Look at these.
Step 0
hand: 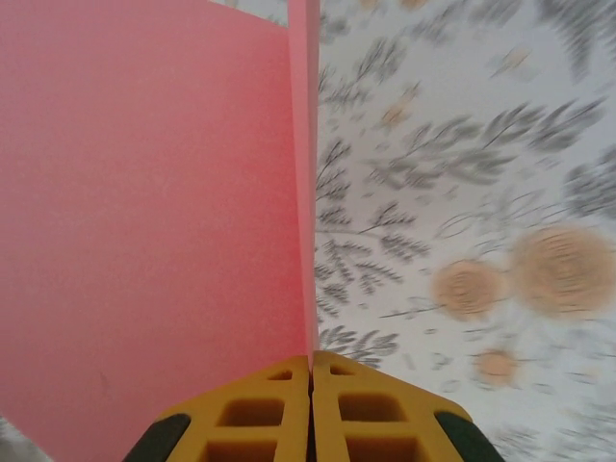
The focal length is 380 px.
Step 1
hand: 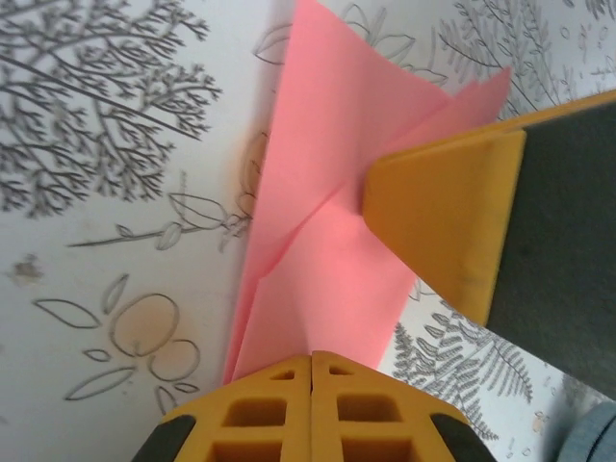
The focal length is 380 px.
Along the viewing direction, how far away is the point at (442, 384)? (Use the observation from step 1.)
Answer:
13.3 centimetres
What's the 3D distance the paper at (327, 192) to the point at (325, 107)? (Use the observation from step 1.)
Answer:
2.0 centimetres
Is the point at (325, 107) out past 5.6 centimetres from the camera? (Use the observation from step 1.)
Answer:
yep
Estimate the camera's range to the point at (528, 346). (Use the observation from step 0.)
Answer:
17.3 centimetres
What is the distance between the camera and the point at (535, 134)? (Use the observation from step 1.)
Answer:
6.0 centimetres
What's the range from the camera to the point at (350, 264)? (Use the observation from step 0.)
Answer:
21.1 centimetres
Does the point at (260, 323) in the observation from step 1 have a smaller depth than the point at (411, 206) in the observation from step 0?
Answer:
yep
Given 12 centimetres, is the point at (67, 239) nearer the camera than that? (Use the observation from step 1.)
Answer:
yep
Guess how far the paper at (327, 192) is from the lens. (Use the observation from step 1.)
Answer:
9.1 centimetres
